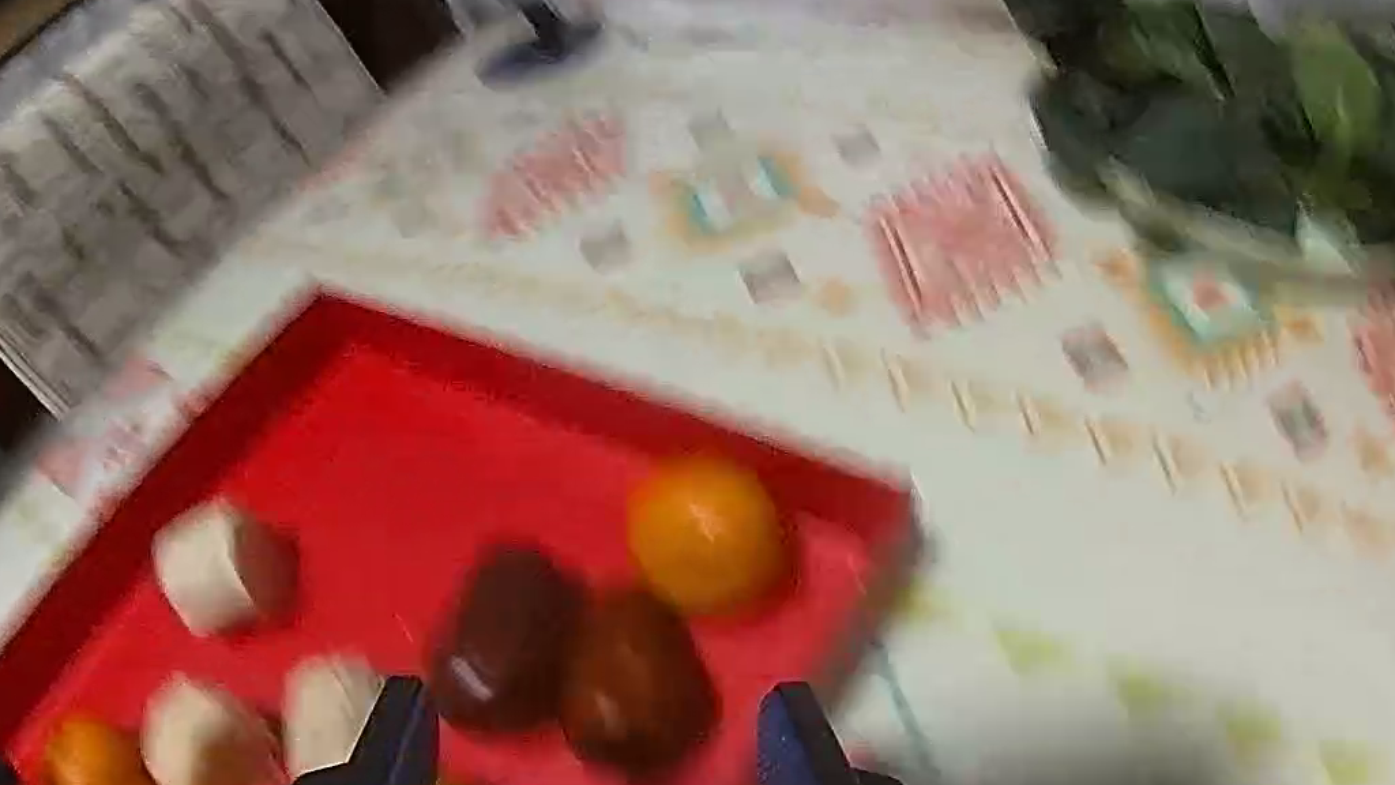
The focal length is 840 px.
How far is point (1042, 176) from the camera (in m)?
0.266
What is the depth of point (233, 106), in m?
0.588
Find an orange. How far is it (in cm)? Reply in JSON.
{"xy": [707, 540], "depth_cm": 18.0}
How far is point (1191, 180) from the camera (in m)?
0.193
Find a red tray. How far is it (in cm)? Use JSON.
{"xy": [397, 442], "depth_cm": 27.5}
